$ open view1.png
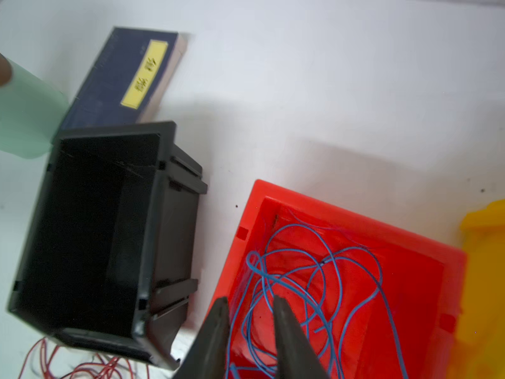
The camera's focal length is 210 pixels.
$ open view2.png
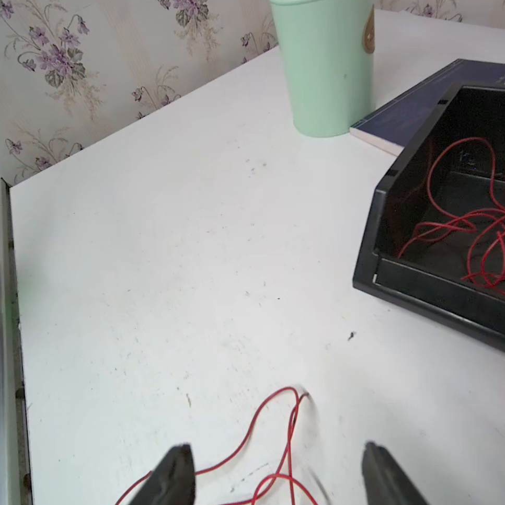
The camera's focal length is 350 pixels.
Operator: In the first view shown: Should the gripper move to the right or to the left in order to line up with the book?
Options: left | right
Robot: left
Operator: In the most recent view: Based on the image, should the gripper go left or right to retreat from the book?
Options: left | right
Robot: left
